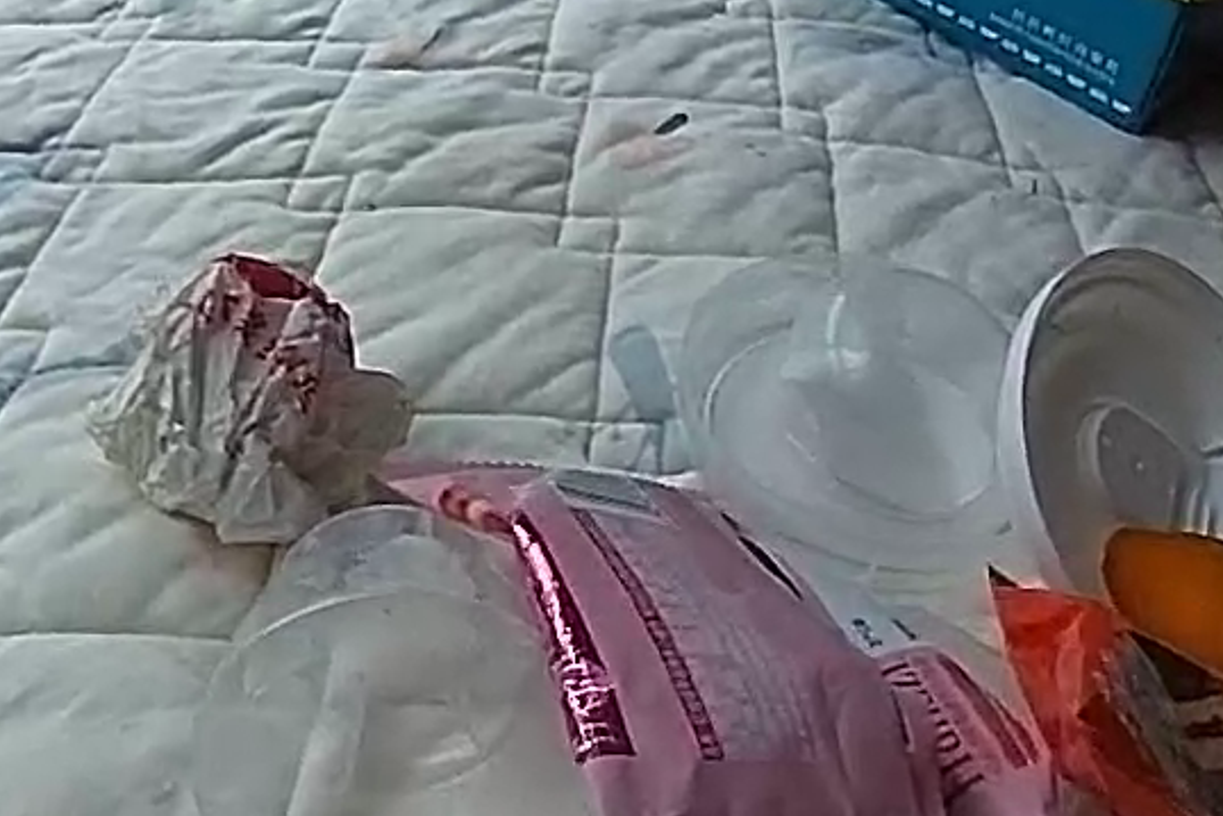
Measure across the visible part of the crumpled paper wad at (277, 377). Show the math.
True span: about 5.4 cm
Edges: (192, 524), (329, 291)
Apparent span = sqrt((329 - 192)^2 + (524 - 291)^2) = 270 px
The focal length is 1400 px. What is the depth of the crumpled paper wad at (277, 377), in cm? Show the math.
Depth = focal length * true span / apparent span = 1400 * 5.4 / 270 = 28.0 cm
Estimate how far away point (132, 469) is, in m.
0.277
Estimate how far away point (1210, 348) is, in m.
0.311
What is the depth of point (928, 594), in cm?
29.8
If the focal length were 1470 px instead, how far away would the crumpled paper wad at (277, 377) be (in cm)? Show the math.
Depth = focal length * true span / apparent span = 1470 * 5.4 / 270 = 29.4 cm
